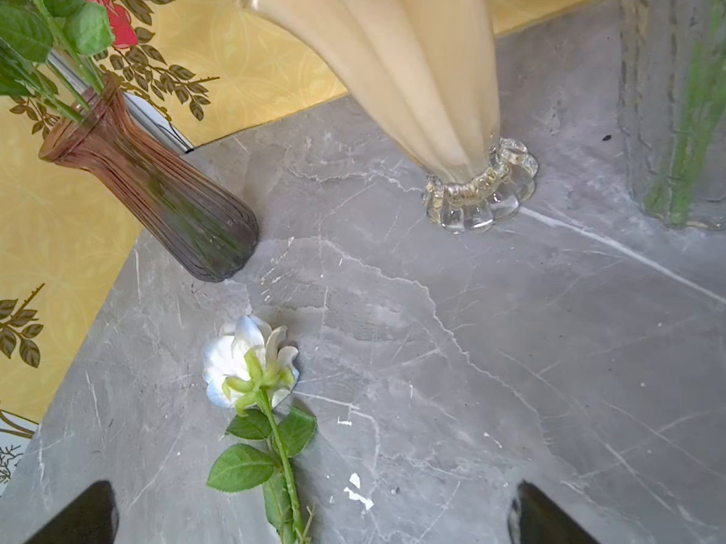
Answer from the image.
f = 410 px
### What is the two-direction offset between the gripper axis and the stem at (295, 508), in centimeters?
0.8 cm to the left and 17.2 cm down

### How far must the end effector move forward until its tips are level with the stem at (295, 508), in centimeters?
about 11.9 cm

